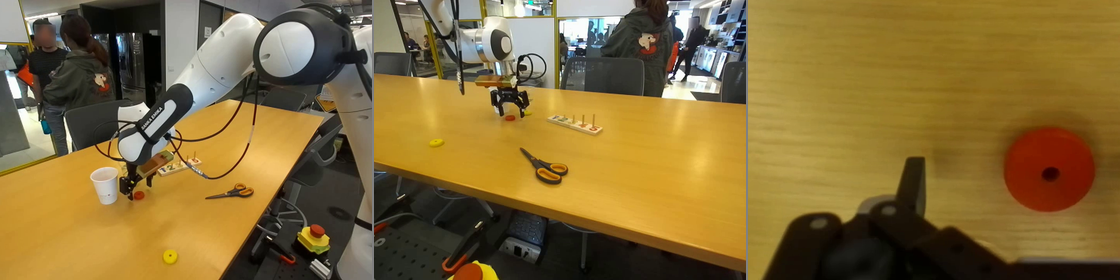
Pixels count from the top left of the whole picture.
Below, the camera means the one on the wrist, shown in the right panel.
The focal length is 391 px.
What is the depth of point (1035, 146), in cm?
15.8
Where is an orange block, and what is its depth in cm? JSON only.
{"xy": [1049, 157], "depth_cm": 15.9}
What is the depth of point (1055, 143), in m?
0.157
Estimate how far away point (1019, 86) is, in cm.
15.8
